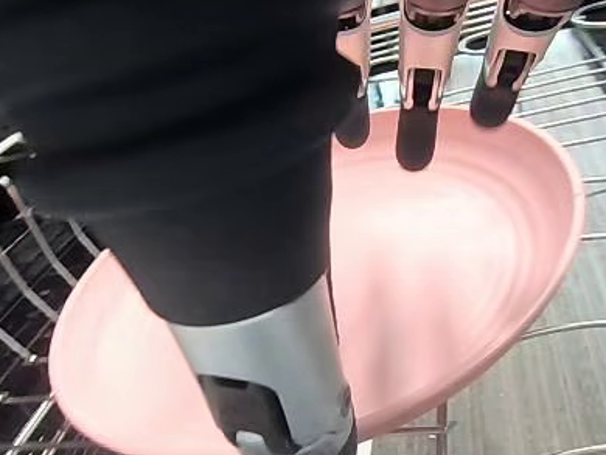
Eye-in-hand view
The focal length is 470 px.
Measure how far the spot at [547, 6] and the spot at [508, 204] are from each other.
Options: 26.5 centimeters | 14.5 centimeters | 8.0 centimeters | 4.4 centimeters
8.0 centimeters
How far away from the viewer does the spot at [508, 204] sit?
Options: 38.0 centimeters | 25.9 centimeters | 56.0 centimeters | 17.6 centimeters
17.6 centimeters
The spot at [319, 300]: more than 20 centimeters from the lens or not?
Options: Yes | No
No
the spot at [205, 367] further from lens than the spot at [482, 118]
Options: Yes | No
No
Estimate the true distance between the spot at [274, 64] and the spot at [320, 260].
Options: 4.4 centimeters | 2.5 centimeters
2.5 centimeters
